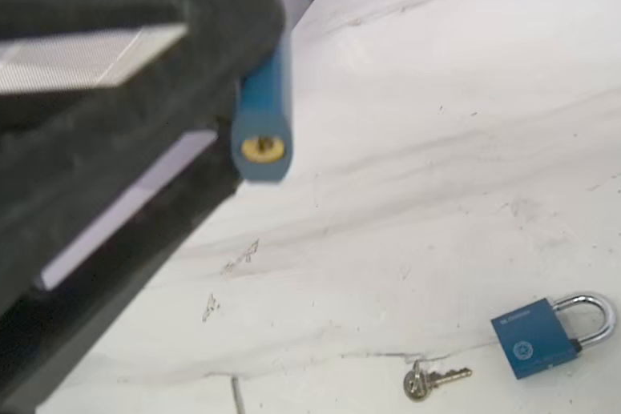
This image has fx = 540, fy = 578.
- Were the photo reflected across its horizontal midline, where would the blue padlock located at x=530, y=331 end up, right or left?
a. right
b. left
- a
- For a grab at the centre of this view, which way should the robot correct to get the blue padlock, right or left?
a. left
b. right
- b
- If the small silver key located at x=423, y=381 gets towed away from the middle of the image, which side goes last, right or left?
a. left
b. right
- a
